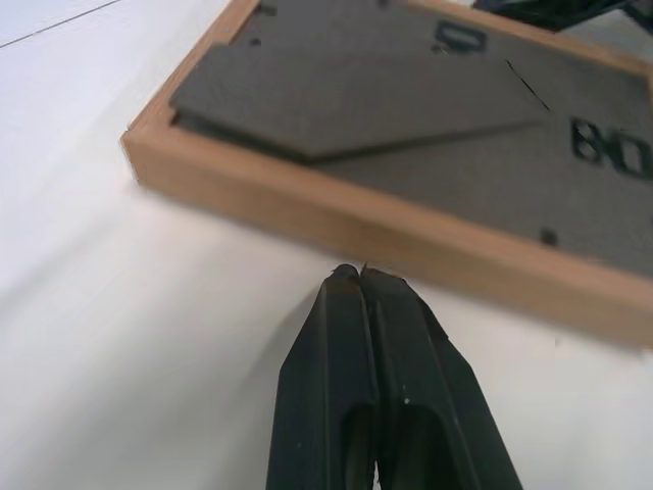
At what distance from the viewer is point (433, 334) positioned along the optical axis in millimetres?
69

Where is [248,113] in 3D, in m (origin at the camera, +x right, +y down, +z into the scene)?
(-0.021, -0.036, 0.108)

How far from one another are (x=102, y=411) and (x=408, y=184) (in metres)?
0.096

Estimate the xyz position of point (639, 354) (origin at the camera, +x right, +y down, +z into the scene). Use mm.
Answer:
(94, 33, 119)

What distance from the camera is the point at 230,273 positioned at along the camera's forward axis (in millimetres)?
113

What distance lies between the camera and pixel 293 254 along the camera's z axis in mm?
113

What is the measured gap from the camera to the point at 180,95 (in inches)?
4.25

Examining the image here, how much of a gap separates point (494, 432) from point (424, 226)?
0.171 feet

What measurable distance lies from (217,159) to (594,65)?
5.42 inches

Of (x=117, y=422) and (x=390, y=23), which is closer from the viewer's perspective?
(x=117, y=422)

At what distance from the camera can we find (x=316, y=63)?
4.86 inches

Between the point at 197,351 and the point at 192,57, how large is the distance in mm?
89

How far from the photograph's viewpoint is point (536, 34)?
0.150 metres

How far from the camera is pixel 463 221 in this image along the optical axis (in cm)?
10.2

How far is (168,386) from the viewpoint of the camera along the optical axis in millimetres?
101

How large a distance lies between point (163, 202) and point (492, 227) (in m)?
0.094

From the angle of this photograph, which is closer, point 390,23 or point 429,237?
point 429,237

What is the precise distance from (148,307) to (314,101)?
7.4 cm

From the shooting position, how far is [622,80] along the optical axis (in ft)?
0.456

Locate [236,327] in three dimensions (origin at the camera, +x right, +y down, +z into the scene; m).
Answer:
(-0.024, 0.022, 0.108)
